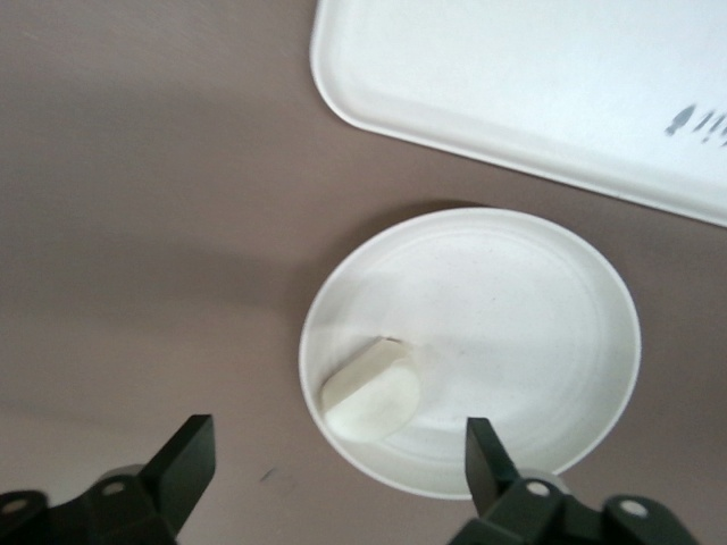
How far from the camera would you say point (499, 523) is (centimetres)? Reply in plain English.
Answer:
8.8 cm or so.
Let me know the depth of the bun at (370, 393). In centimetres, please. Reply in plain English.
Answer:
Close to 25.5 cm.
Need depth of point (575, 204) from the camera. In centimetres, please. Reply in plain English.
Answer:
The camera is 24.6 cm from point (575, 204).
Camera-to-point (167, 256) range (centimetres)? Reply in plain English.
Answer:
It's roughly 26.8 cm from the lens.
Depth estimate for point (512, 414), please. In centimetres, please. Reply in plain English.
Answer:
Approximately 29.6 cm.
Give the depth of point (508, 91) relative to the camera. In centimetres, please. Reply in plain English.
Answer:
It's 22.3 cm away.
